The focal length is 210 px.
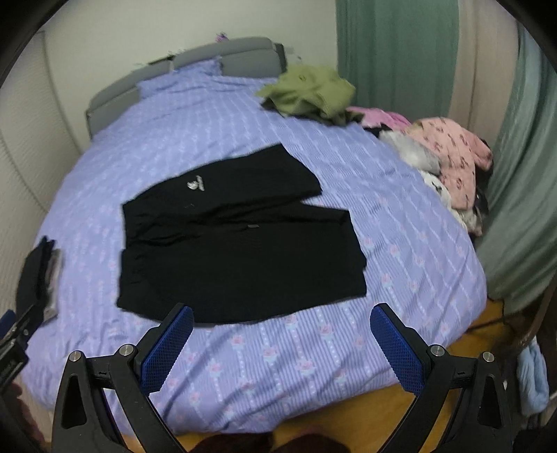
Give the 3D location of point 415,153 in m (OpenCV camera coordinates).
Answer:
(0.495, -0.316, 0.637)

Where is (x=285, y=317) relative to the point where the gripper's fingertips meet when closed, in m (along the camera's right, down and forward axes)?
(0.005, 0.097, 0.219)

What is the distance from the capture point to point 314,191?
0.498 meters

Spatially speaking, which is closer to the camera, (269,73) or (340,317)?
(340,317)

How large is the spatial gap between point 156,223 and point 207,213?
13.6 centimetres

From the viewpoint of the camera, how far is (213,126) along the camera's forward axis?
77.5 cm

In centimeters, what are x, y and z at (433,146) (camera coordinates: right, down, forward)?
(64.4, -39.4, 68.4)

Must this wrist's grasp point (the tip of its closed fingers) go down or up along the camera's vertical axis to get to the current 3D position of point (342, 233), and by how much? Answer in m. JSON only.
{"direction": "up", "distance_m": 0.047}

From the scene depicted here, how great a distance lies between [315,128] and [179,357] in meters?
0.793

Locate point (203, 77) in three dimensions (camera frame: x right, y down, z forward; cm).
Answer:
(-56.0, -114.7, 112.7)

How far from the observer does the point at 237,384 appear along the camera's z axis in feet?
0.929

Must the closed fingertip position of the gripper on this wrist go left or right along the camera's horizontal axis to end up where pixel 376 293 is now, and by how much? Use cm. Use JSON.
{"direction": "right", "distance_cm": 17.1}

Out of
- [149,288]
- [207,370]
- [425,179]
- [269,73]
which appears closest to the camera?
[207,370]

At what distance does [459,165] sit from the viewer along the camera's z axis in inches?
24.85

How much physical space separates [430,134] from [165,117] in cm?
140.8

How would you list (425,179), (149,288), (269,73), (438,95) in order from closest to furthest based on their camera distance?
(149,288)
(425,179)
(438,95)
(269,73)

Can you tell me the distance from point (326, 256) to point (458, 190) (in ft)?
2.401

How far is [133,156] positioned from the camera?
0.706 m

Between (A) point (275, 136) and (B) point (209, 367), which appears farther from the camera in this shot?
(A) point (275, 136)

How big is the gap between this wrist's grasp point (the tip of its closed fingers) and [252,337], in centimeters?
24.9

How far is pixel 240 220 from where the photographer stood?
18.23 inches

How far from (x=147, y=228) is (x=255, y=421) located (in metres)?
0.473

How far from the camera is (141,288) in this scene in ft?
1.170

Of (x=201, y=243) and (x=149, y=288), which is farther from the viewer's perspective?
(x=201, y=243)

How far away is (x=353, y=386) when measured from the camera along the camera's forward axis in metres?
0.281

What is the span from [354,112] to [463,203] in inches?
23.56

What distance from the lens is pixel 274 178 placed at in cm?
52.7
